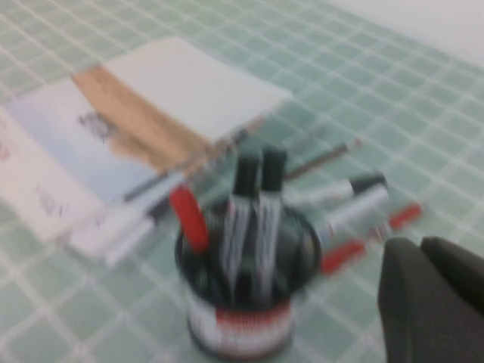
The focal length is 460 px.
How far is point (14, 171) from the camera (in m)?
0.447
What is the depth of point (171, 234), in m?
0.418
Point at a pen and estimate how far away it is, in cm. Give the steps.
Pixel: (274, 158)
Endpoints: (257, 225), (278, 226)
Apparent size = sqrt((278 - 257)**2 + (226 - 225)**2) = 21 px
Actual size ~ 1.3 cm
Distance from the camera = focal length * actual size / apparent size = 460 * 1.3 / 21 = 28.5 cm
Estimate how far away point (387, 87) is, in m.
0.593
